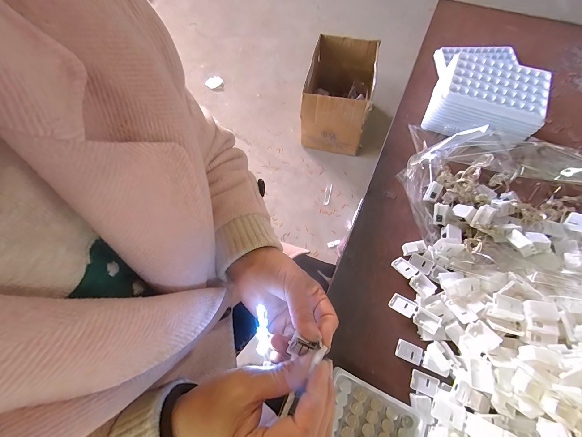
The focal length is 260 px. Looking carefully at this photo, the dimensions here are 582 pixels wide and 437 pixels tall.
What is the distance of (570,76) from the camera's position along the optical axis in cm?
44.3

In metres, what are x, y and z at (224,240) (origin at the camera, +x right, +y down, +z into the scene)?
(-0.075, 0.025, 0.295)

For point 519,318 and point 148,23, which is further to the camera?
point 519,318

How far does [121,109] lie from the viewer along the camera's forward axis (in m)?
0.198

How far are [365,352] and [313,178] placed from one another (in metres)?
0.980

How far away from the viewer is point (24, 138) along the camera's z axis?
0.135 meters

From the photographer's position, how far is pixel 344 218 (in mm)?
1127

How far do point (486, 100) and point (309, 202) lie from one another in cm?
85.6

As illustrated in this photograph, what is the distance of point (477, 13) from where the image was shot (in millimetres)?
506

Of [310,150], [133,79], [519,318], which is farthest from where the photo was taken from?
[310,150]

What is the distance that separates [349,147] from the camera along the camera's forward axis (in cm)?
118.4

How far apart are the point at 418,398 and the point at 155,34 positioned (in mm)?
422

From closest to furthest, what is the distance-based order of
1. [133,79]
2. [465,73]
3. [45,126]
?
[45,126], [133,79], [465,73]

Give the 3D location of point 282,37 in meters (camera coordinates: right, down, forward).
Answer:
(-0.051, -1.111, 1.600)

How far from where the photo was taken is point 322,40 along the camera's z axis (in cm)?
113.6

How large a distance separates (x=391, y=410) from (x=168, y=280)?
0.823ft

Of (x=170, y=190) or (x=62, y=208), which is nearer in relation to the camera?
(x=62, y=208)

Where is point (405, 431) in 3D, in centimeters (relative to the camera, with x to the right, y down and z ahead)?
(11.0, 20.5, 25.0)

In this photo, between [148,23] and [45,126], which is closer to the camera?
[45,126]

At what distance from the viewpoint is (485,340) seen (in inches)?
10.34

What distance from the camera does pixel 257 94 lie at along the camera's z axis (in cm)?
140.8

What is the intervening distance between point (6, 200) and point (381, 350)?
0.348 meters

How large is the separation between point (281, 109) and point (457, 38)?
996 mm
